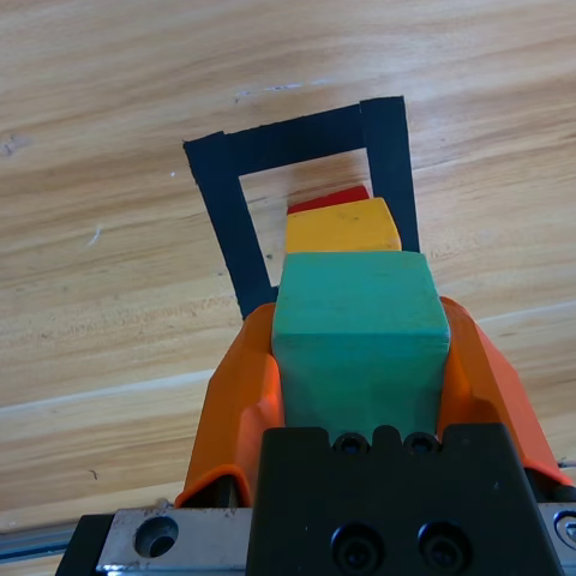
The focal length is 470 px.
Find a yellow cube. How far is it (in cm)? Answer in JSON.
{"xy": [354, 227], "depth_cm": 17.1}
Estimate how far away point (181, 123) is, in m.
0.213
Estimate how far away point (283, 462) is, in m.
0.073
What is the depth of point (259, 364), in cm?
10.6
